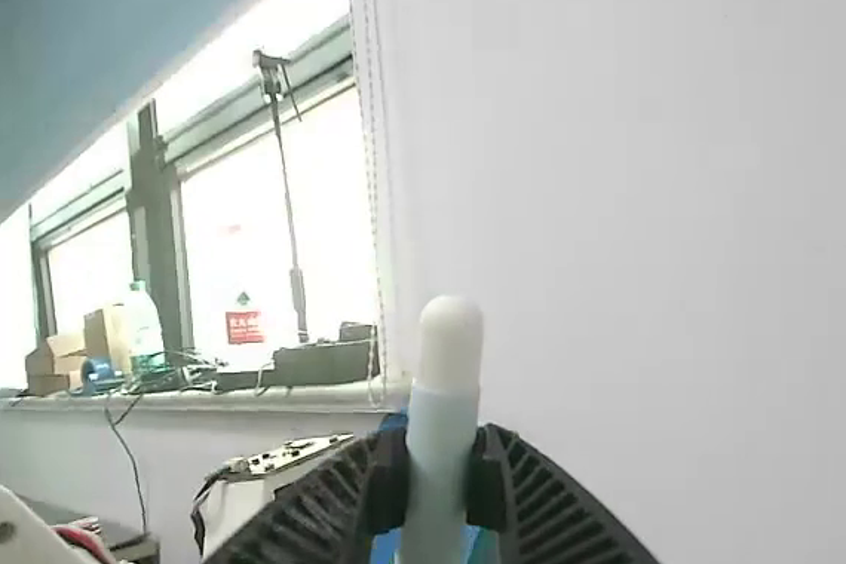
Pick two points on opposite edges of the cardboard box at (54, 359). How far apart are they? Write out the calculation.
Real span ~ 10.2 cm
Opposite edges: (53, 335), (56, 374)
Span in pixels = sqrt((56 - 53)**2 + (374 - 335)**2) = 39 px
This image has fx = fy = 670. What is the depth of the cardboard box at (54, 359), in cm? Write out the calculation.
Depth = focal length * real span / span in pixels = 670 * 10.2 / 39 = 175.2 cm
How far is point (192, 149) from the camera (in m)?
1.408
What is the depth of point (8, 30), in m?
1.836
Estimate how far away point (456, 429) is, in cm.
12.3
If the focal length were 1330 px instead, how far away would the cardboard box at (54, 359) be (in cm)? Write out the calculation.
Depth = focal length * real span / span in pixels = 1330 * 10.2 / 39 = 347.8 cm
